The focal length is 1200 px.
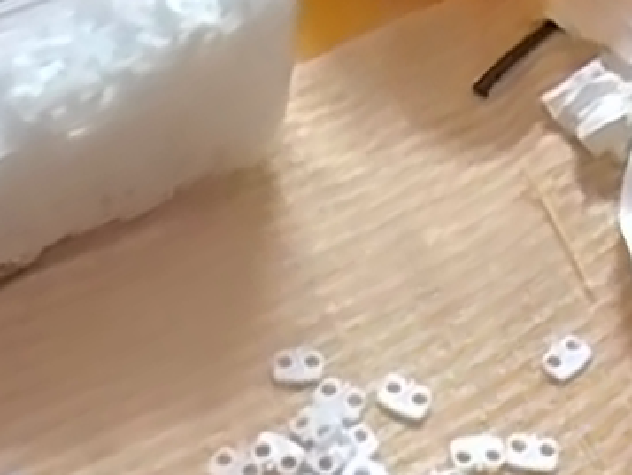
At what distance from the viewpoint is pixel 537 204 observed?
462mm

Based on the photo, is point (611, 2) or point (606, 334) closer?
point (606, 334)

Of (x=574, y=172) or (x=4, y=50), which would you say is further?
(x=574, y=172)

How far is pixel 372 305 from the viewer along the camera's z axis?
445 mm

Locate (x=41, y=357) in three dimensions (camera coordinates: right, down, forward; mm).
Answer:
(-99, 43, 442)

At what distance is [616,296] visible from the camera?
44.0cm

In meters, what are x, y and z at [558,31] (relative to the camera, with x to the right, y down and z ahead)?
(0.104, -0.089, 0.508)

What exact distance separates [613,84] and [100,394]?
23.7cm

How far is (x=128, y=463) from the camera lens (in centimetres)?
41.5

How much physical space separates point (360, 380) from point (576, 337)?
81mm

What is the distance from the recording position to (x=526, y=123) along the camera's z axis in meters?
0.487

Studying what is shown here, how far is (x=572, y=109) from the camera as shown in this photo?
1.566 feet

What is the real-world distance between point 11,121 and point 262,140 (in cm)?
10.2

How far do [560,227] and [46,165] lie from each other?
192 millimetres

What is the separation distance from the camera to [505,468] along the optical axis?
40.4 centimetres

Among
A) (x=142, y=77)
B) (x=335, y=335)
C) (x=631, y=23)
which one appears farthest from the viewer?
(x=631, y=23)

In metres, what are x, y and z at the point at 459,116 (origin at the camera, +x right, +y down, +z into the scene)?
(0.060, -0.050, 0.494)

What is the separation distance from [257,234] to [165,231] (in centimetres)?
3.5

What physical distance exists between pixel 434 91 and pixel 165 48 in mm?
149

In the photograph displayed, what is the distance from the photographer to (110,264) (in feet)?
1.510

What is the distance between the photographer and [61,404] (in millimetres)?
432

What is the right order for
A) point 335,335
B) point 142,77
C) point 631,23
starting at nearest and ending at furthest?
point 142,77, point 335,335, point 631,23
